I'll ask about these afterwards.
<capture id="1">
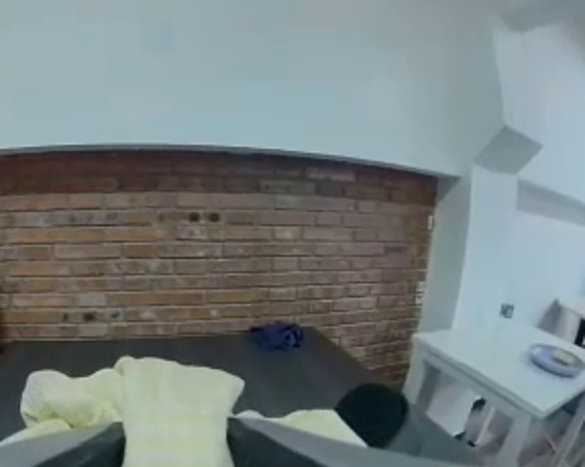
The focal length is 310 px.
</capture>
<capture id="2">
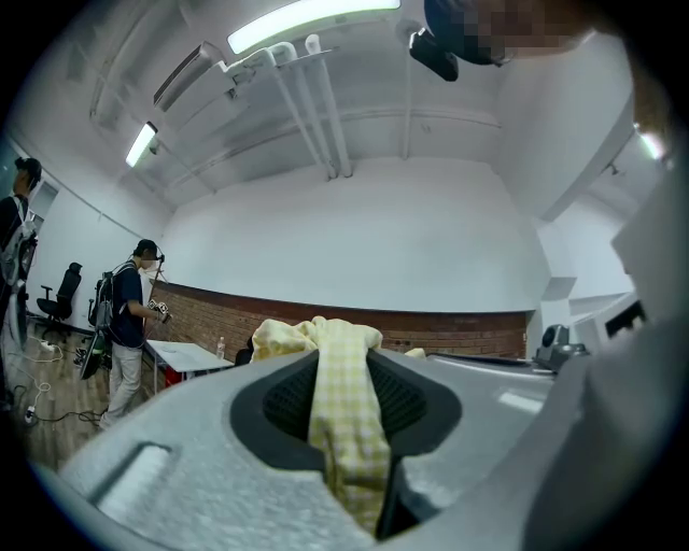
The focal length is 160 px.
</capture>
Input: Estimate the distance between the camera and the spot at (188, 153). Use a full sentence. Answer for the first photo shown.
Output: The distance between the camera and the spot at (188, 153) comes out to 101.3 centimeters.
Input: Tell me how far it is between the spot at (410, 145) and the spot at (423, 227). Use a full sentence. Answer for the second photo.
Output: The spot at (410, 145) and the spot at (423, 227) sit about 104.5 centimeters from each other.
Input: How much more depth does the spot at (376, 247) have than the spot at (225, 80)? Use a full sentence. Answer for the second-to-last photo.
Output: From the viewpoint, the spot at (376, 247) is farther than the spot at (225, 80) by approximately 48.9 centimeters.
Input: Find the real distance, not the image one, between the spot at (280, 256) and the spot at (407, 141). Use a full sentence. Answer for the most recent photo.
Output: In the real scene, the spot at (280, 256) and the spot at (407, 141) are separated by 174.6 centimeters, point to point.
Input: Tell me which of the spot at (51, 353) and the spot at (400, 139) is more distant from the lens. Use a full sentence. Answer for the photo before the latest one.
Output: Of the spot at (51, 353) and the spot at (400, 139), the one with the larger depth is the spot at (400, 139).
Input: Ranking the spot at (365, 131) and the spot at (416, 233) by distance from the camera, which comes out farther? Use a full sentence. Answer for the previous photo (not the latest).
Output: Looking at the spot at (365, 131) and the spot at (416, 233), the one further back is the spot at (416, 233).
